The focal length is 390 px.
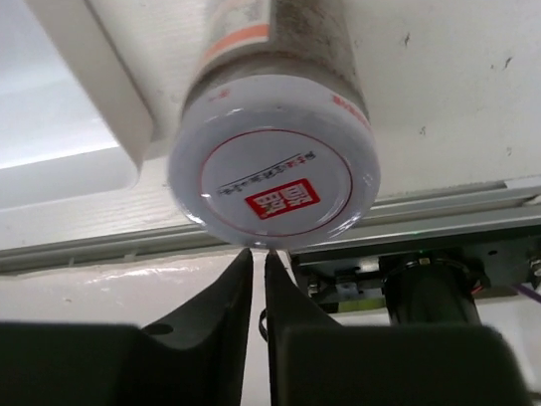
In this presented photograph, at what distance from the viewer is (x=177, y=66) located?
0.188 metres

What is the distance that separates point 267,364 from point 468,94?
402 mm

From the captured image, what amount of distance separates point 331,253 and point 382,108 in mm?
132

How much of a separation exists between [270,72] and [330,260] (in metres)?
0.224

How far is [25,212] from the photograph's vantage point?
0.274 meters

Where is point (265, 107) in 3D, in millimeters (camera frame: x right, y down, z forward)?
(-1, -23, 95)

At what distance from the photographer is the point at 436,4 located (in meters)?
0.164

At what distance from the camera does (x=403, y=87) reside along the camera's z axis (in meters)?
0.194

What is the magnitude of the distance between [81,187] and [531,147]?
0.250 metres

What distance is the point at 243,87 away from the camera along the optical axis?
98 mm

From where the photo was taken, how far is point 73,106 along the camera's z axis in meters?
0.202

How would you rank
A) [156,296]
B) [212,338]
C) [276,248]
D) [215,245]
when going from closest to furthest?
[212,338], [276,248], [215,245], [156,296]

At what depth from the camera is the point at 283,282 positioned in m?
0.107

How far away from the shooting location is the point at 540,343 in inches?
16.98

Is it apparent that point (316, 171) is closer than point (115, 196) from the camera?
Yes

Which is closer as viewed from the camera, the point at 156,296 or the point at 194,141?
the point at 194,141

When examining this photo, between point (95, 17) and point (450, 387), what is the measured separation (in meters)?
0.192

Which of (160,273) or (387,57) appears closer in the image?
(387,57)

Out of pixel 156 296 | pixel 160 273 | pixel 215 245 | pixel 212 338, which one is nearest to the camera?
pixel 212 338

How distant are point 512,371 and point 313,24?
11.7 centimetres

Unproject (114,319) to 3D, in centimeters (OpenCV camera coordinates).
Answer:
(-15.8, 11.9, 39.2)

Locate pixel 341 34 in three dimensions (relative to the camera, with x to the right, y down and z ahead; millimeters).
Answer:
(25, -59, 138)

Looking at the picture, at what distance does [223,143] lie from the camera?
4.01 inches
